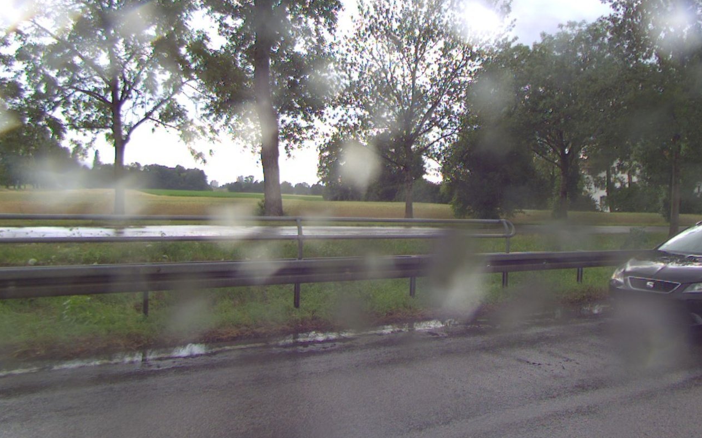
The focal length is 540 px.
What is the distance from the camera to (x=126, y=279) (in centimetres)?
637

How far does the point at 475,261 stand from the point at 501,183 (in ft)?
81.3

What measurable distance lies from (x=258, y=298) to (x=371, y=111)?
20.8 m

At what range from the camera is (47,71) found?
19.1 m

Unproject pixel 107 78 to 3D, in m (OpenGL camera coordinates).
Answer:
(-9.46, 5.28, -21.50)

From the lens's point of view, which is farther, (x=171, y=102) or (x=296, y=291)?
(x=171, y=102)

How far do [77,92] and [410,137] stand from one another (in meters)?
16.1

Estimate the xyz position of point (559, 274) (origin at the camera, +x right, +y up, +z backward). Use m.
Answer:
(4.41, -1.12, -11.34)

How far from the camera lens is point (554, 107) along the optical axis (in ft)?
111

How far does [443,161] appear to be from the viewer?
112ft

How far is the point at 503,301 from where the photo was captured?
8.32m

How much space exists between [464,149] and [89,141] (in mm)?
20347

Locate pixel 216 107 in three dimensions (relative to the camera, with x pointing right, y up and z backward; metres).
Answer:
(-6.17, 4.96, -25.12)

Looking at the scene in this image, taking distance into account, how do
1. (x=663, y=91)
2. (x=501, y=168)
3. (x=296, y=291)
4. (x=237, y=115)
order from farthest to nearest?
(x=501, y=168), (x=237, y=115), (x=663, y=91), (x=296, y=291)

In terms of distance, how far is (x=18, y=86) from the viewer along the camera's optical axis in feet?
59.7

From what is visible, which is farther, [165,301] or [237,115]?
[237,115]

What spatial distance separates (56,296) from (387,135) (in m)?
22.7

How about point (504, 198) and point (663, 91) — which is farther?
point (504, 198)

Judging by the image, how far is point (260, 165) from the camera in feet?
85.0

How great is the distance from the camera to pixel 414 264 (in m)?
8.23

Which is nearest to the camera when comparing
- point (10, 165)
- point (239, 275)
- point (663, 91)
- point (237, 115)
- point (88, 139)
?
point (239, 275)

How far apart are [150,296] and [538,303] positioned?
597cm

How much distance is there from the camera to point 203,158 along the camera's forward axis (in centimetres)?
2397
